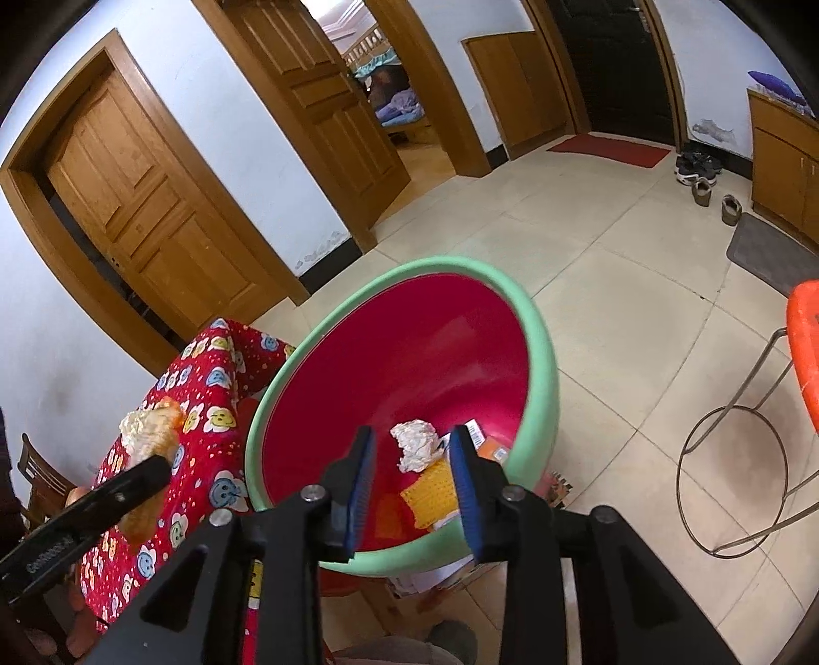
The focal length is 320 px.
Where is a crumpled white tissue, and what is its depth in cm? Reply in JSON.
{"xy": [416, 442], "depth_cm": 36.5}
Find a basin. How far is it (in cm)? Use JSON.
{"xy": [543, 359], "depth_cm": 15.3}
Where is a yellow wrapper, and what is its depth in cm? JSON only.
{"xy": [432, 494], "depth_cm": 35.7}
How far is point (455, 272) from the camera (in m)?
0.24
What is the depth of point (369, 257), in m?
1.56
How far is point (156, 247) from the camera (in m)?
1.24
